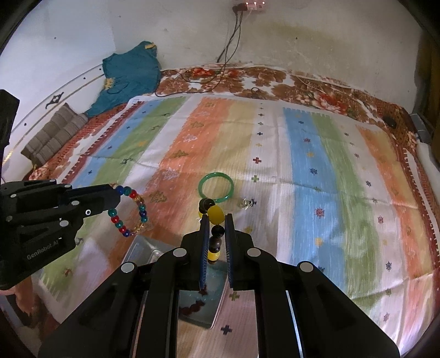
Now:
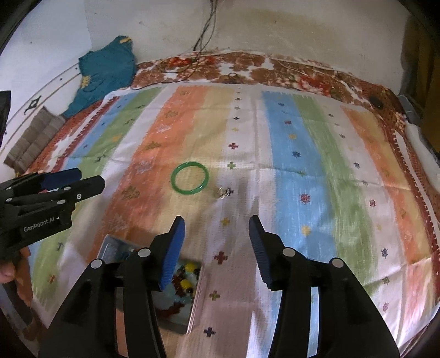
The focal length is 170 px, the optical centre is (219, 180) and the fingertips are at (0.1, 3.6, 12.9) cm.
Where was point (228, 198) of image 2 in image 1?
[251, 208]
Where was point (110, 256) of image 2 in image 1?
[137, 254]
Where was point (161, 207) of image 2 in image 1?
[188, 213]
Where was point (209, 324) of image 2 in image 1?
[227, 322]
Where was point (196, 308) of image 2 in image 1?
[221, 305]
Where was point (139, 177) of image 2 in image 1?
[166, 182]
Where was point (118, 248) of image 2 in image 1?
[146, 247]
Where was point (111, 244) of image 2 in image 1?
[139, 243]
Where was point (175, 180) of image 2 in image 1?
[201, 188]
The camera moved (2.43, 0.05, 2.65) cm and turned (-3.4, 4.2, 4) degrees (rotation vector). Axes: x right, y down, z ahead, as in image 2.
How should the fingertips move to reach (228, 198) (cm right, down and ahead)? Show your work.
Match in image 1: (251, 208)
Lens distortion: small
Corrected for the turn = (251, 208) rotated by (3.4, -4.2, -4) degrees = (240, 196)
Parallax in x = 240 - 228 = 12 px
Pixels from centre = 240 - 219 = 21 px
Depth = (focal length × move right - pixels from centre × move ahead) / parallax = (170 × 2.43 - 21 × 2.65) / 12 = (413.1 - 55.65) / 12 = 357.45 / 12 = 29.8 cm
Right of the camera = (x - centre x) × depth / focal length = (228 - 219) × 29.8 / 170 = 1.6 cm
Down from the camera = (y - centre y) × depth / focal length = (198 - 180) × 29.8 / 170 = 3.2 cm
From the fingertips = (right, down, depth) - fingertips = (1.6, 3.2, 29.8) - (0.1, 3.6, 12.9) = (1.5, -0.4, 16.9) cm
If I closed now, would that point be between the fingertips? no
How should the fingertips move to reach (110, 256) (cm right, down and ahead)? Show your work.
Match in image 1: (137, 254)
Lens distortion: too large to triangulate
Estimated depth ≈ 18.4 cm
Right of the camera ≈ -15.3 cm
Down from the camera ≈ 10.7 cm
From the fingertips = (right, down, depth) - fingertips = (-15.3, 10.7, 18.4) - (0.1, 3.6, 12.9) = (-15.4, 7.1, 5.5) cm
If I closed now, would that point be between the fingertips? no
